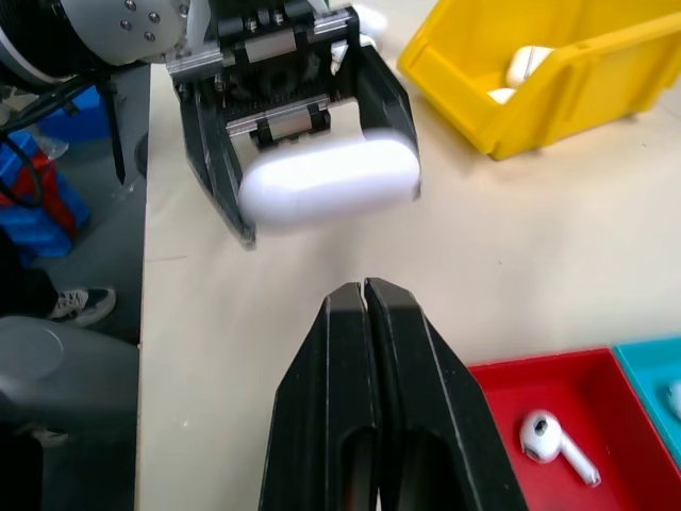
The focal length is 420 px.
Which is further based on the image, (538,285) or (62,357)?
(62,357)

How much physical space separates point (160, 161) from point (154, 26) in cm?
12.7

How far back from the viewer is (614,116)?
31.8 cm

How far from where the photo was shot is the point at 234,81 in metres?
0.16

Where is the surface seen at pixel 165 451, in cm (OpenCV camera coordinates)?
(-8.2, 9.6, 20.2)

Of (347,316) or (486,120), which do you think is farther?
(486,120)

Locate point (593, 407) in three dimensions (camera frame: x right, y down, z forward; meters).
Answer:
(0.119, 0.071, 0.191)

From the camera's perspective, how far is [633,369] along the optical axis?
202 millimetres

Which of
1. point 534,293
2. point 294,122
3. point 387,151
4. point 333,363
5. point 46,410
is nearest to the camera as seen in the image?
point 333,363

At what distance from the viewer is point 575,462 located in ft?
0.59

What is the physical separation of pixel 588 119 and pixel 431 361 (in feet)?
1.03

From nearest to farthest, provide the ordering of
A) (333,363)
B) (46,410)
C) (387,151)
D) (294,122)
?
1. (333,363)
2. (387,151)
3. (294,122)
4. (46,410)

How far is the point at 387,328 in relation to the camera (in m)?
0.07

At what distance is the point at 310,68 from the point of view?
16.4 centimetres

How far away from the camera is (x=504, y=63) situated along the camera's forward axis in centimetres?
36.9

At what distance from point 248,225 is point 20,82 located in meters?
0.23

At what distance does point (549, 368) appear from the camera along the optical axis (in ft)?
0.62

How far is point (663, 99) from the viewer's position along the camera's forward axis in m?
0.34

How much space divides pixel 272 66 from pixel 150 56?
122 millimetres

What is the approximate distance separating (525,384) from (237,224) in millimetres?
161

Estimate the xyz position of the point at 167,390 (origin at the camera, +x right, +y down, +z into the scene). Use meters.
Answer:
(-0.088, 0.072, 0.220)

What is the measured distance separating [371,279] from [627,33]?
10.65 inches

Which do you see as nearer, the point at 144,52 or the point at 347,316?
the point at 347,316
